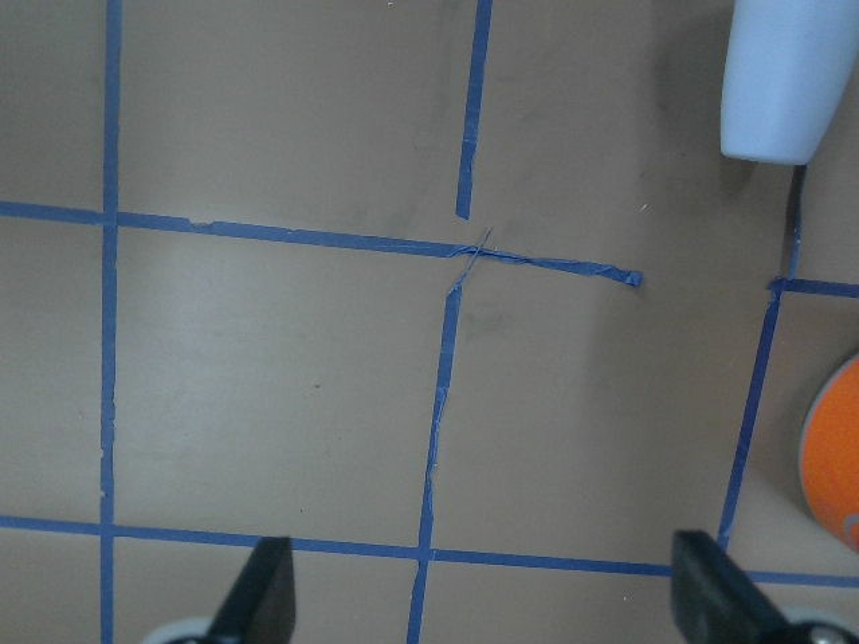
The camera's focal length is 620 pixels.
Given the gripper's current pointing direction, how far ahead of the fingertips is the orange can? Roughly is fine.

27cm.

Does the end effector need a leftward or rightward shift to align with the orange can?

Right.

